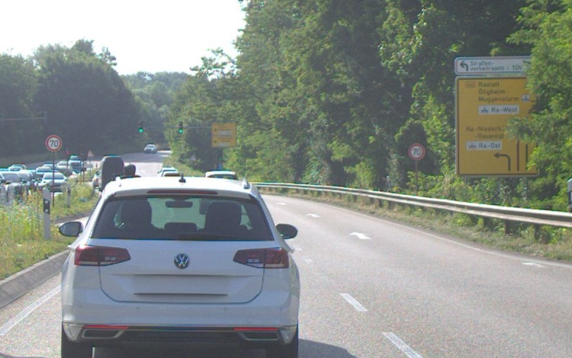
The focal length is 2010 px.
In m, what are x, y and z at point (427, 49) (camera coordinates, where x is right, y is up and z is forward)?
(4.99, 4.54, 71.44)

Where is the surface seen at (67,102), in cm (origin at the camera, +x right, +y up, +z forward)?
(-812, 285, 7480)

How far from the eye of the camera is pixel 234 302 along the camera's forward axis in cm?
1371

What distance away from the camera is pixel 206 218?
13.7 meters

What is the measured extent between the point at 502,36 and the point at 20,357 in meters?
55.5

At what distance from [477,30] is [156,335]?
57327mm

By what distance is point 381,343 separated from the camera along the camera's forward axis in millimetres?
17537

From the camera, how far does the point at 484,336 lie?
1848 centimetres

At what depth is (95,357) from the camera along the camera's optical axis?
1405 centimetres

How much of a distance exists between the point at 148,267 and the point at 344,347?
3869mm

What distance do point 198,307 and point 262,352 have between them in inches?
26.7

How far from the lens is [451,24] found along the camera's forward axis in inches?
2780

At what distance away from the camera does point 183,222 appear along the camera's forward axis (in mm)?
13710

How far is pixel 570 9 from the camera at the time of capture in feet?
196

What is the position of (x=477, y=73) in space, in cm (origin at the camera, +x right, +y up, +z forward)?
(577, 314, 6102)

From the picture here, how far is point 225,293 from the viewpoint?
13646mm
